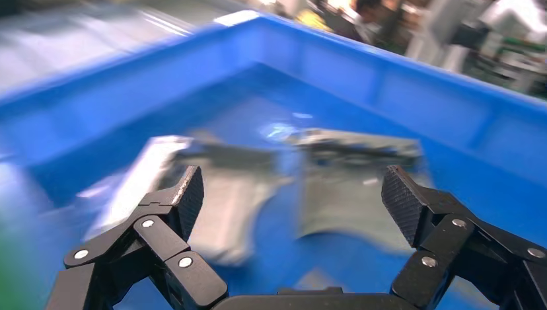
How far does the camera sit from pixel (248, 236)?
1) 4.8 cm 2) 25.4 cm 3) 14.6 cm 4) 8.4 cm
2
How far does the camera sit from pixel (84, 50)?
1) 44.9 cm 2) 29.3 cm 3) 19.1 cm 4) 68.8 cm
1
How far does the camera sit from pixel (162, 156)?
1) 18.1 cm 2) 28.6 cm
2
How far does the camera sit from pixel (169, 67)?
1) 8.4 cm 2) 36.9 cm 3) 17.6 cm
2
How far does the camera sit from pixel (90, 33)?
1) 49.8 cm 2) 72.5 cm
1
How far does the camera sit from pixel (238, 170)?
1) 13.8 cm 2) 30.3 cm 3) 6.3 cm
2
